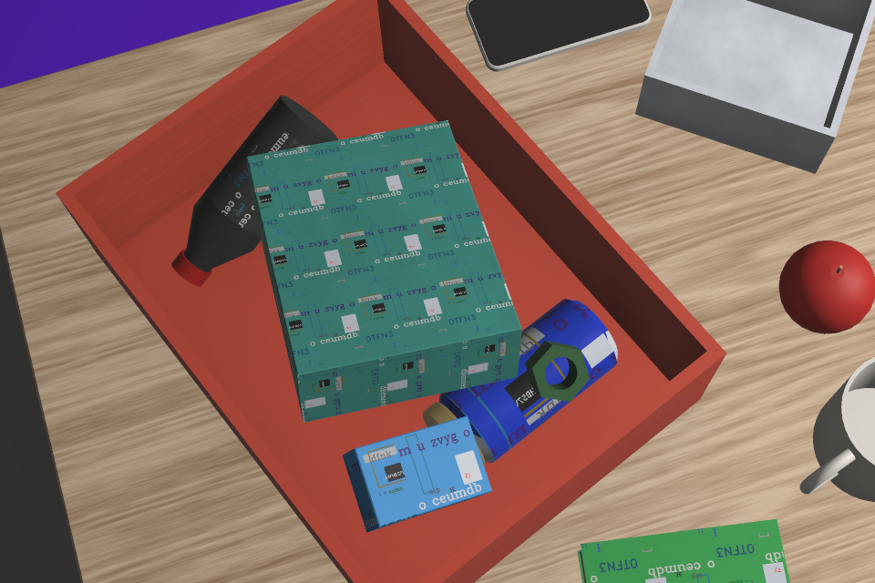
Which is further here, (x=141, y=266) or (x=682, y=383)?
(x=141, y=266)

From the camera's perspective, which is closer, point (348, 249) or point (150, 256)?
point (348, 249)

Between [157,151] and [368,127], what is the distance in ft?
0.637

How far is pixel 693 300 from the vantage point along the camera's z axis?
1113mm

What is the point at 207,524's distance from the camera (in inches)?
41.69

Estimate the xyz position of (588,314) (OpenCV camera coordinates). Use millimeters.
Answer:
(113, 17, 1039)

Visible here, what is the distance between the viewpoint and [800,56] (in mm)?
1182

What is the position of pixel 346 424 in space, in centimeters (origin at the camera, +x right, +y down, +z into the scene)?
(-7.0, 10.4, 108.0)

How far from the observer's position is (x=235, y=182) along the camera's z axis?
1068 millimetres

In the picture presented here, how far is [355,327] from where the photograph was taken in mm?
917

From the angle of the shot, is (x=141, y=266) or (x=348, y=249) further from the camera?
(x=141, y=266)

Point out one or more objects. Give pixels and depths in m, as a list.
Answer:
- jar (516, 399): 1.020 m
- mug (841, 441): 0.999 m

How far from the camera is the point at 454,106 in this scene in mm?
1104

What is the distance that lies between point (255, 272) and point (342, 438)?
0.513 feet

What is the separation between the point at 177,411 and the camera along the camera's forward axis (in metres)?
1.090

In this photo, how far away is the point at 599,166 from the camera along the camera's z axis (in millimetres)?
1155

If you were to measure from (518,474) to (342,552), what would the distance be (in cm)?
18.7

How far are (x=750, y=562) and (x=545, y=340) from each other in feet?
0.719
